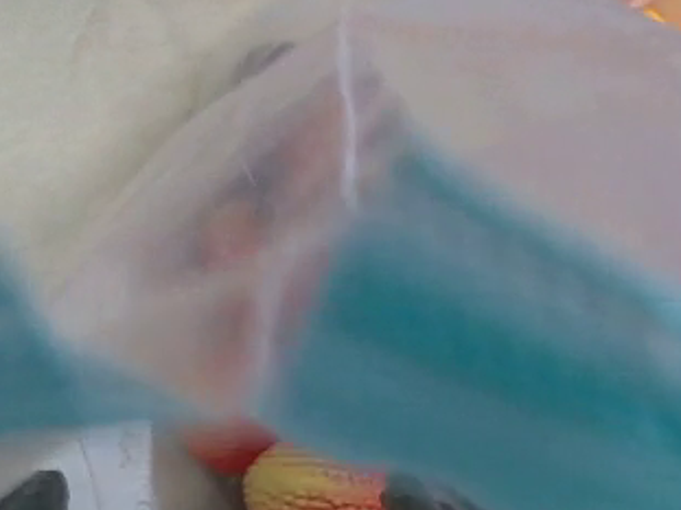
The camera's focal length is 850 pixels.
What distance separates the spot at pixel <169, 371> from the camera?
9.2 in
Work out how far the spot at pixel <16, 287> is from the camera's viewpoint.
8.3 in
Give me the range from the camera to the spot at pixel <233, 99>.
10.3 in
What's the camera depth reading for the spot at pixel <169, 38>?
10.1 in
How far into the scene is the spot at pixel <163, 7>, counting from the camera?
10.1 in
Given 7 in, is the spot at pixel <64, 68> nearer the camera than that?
no
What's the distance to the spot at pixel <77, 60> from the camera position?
9.2 in
